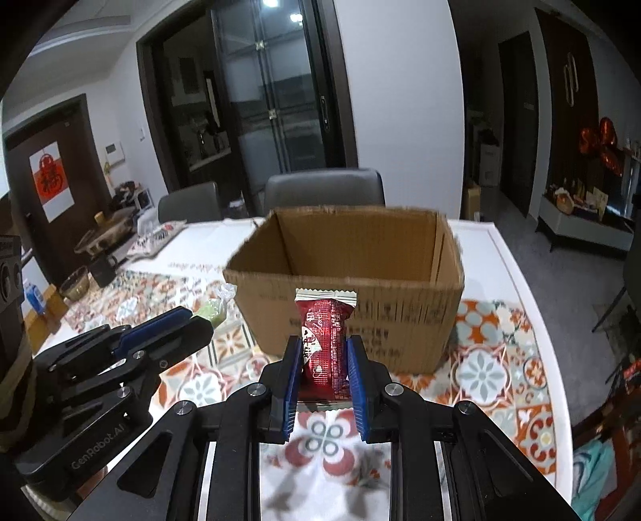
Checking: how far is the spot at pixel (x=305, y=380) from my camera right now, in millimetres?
102
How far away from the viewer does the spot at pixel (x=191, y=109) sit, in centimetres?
205.3
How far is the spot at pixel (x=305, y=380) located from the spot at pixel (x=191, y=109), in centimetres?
315.1
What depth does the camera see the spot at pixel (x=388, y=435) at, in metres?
0.064
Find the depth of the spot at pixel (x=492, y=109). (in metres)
2.181
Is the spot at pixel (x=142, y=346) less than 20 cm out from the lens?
Yep
